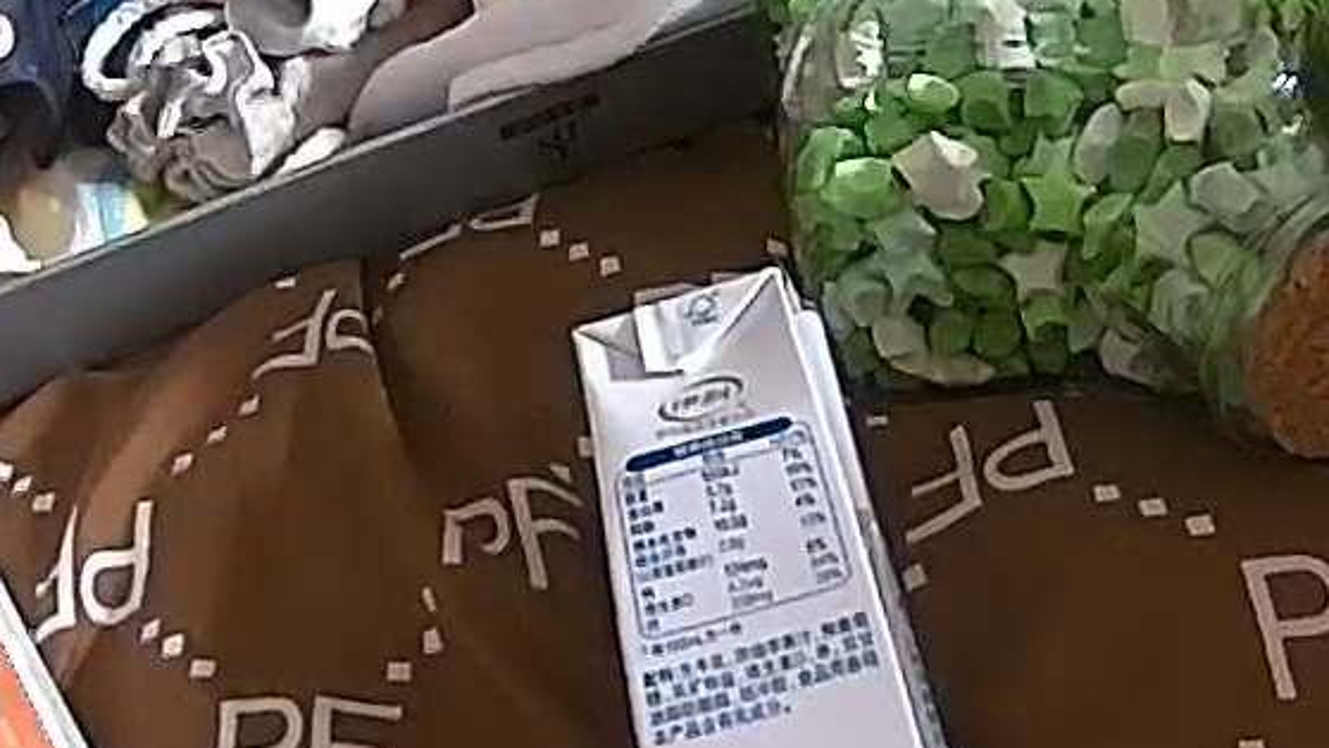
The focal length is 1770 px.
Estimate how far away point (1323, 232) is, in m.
0.286
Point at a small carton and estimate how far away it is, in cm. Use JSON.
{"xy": [782, 715], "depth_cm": 24.7}
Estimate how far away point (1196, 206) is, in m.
0.304
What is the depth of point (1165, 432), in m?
0.318
